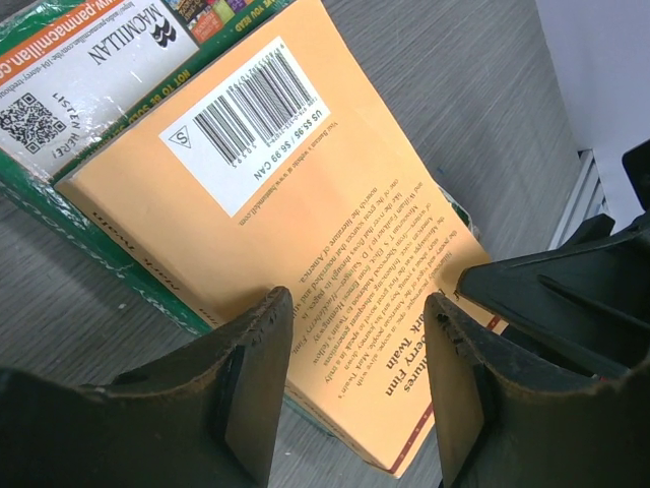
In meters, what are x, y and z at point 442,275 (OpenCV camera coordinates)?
(0.054, 0.014, 0.196)

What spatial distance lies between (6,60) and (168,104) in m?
0.039

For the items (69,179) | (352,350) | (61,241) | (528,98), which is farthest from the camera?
(528,98)

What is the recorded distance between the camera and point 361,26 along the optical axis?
0.800 feet

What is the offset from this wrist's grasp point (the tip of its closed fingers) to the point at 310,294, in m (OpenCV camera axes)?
(-0.015, -0.001, 0.011)

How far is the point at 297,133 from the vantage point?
153mm

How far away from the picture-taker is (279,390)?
12.7 cm

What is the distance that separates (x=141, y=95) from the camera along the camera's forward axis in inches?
5.56

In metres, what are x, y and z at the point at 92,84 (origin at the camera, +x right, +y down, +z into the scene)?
(-0.067, -0.046, 0.133)

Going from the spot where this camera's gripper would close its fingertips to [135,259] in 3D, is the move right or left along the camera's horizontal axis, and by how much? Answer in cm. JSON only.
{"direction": "left", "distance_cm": 6.9}

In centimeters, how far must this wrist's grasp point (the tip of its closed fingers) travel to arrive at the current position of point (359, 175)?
5.0

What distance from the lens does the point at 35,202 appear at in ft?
0.425

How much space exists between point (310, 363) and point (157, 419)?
0.111m

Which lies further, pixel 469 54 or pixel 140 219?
pixel 469 54

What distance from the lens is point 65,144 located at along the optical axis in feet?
0.423

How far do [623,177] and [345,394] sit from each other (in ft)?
1.654

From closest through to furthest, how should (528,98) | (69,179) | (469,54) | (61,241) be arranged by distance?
(69,179) < (61,241) < (469,54) < (528,98)

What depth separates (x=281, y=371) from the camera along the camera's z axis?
0.131 metres

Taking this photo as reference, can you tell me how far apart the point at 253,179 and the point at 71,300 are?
7.1cm

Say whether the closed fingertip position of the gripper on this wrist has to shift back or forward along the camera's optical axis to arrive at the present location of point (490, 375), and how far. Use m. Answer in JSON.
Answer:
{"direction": "back", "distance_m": 0.076}

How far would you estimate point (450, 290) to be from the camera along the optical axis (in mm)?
197

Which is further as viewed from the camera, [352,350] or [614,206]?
[614,206]

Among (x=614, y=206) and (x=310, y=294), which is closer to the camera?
(x=310, y=294)

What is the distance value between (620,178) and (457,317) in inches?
20.44

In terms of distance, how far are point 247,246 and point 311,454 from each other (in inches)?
4.81

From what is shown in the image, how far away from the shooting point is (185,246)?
136mm

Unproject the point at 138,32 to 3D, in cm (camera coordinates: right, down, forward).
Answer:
(-5.7, -6.5, 14.0)
